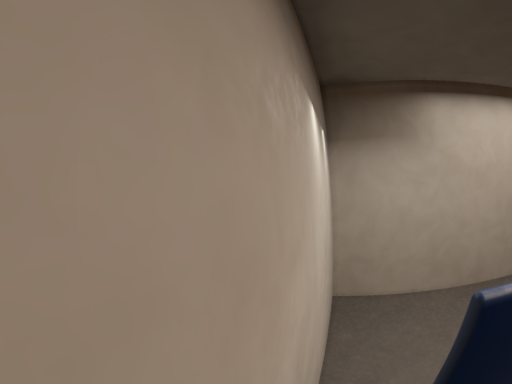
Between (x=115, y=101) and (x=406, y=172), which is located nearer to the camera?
(x=115, y=101)

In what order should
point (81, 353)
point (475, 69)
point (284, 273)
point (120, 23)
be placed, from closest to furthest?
point (81, 353)
point (120, 23)
point (284, 273)
point (475, 69)

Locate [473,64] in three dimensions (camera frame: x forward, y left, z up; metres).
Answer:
(1.367, -2.360, 1.383)

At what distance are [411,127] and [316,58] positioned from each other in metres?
1.55

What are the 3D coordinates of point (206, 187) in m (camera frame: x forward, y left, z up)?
(0.185, 0.041, 0.004)

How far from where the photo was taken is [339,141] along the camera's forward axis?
8.858ft

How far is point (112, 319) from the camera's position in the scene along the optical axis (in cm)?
8.8

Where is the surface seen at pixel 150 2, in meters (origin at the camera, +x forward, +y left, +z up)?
(0.112, 0.077, 0.138)

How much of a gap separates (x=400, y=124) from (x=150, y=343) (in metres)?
3.10

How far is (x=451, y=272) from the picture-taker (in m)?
2.31

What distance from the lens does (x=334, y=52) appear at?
1.69 m

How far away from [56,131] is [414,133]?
3.16m

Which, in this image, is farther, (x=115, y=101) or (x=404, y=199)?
(x=404, y=199)

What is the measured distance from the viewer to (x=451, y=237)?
7.496 feet

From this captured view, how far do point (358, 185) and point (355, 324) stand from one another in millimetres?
1759

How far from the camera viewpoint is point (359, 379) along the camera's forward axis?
4.781ft

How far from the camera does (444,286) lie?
236.6 cm

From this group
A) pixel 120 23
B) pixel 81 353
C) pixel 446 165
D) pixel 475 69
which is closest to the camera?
pixel 81 353

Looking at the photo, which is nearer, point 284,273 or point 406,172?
point 284,273

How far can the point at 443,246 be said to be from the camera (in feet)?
7.68

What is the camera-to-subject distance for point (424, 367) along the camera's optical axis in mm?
1293

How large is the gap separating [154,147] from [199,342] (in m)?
0.15

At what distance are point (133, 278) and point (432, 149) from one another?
3.23 meters
